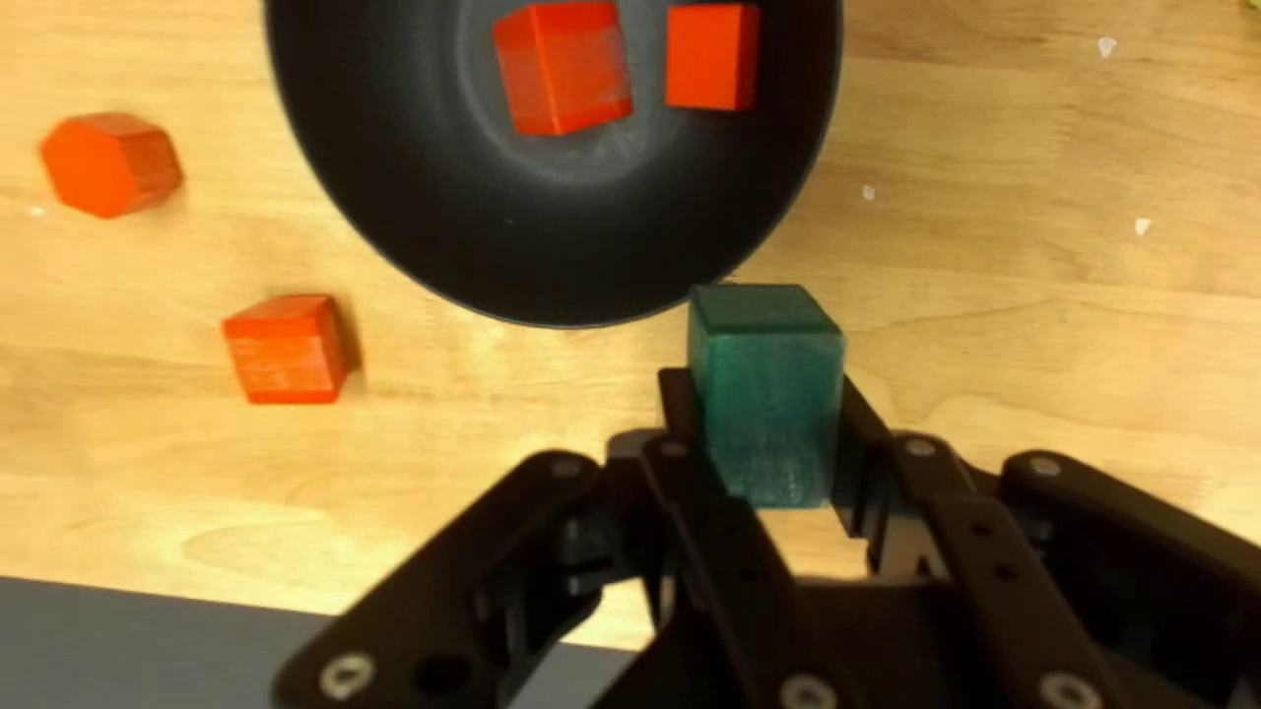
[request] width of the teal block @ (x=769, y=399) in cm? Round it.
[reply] around 3 cm
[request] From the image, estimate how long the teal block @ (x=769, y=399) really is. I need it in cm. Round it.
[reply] around 5 cm
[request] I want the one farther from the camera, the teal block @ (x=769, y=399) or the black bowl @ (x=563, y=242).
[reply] the black bowl
